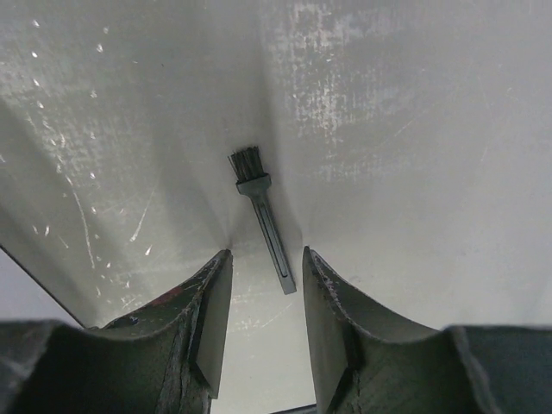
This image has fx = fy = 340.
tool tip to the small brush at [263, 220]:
0.016 meters.
